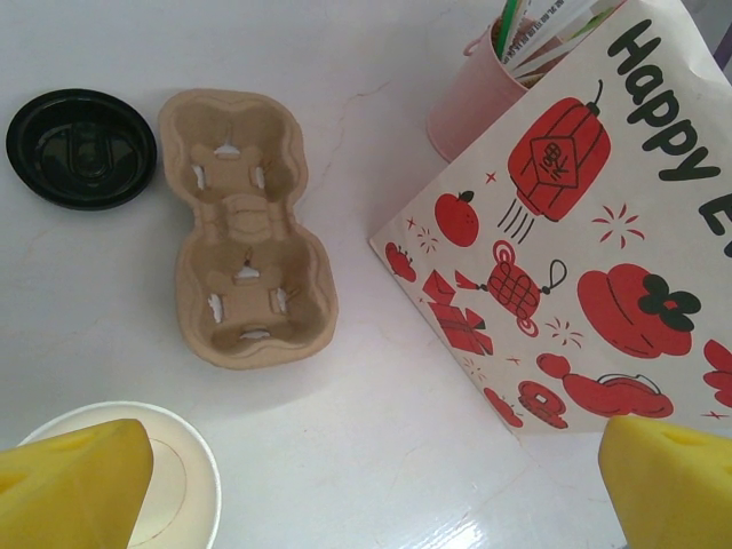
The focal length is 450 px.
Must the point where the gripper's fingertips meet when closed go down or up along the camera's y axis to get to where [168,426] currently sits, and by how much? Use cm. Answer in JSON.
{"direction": "down", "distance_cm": 3.5}

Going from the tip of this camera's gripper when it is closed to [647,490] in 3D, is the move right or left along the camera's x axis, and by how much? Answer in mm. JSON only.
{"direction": "right", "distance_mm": 48}

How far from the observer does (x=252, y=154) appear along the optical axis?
38.0 centimetres

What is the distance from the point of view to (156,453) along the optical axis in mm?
278

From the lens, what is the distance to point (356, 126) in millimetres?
436

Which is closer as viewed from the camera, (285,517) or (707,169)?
(707,169)

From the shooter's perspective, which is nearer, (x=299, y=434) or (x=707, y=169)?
(x=707, y=169)

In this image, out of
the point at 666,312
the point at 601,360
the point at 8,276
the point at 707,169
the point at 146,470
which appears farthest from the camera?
the point at 8,276

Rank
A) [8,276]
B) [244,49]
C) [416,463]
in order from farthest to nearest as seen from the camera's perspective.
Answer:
[244,49] → [416,463] → [8,276]

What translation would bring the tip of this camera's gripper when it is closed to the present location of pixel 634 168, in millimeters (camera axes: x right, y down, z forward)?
(116, -81, 102)

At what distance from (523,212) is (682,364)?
0.366 feet

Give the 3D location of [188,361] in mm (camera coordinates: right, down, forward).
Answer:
(-123, 61, 310)

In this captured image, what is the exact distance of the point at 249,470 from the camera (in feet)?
0.987

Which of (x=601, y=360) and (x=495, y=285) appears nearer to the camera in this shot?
(x=601, y=360)

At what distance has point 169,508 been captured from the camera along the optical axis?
27.1cm

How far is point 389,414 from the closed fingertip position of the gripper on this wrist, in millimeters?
267

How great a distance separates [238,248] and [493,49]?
261 mm

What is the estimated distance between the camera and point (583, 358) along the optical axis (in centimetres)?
27.2

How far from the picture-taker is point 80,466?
0.242 feet

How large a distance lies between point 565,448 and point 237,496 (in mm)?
281

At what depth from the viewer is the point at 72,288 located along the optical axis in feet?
0.982

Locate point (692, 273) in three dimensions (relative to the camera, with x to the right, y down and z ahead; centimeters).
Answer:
(14.5, 0.0, 19.8)

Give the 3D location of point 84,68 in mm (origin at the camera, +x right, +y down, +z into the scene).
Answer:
(-226, -164, 355)

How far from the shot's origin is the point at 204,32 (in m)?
0.409

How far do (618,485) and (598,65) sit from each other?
17.2 centimetres

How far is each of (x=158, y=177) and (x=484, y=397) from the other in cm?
32.0

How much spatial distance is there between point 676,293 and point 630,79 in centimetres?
9.9
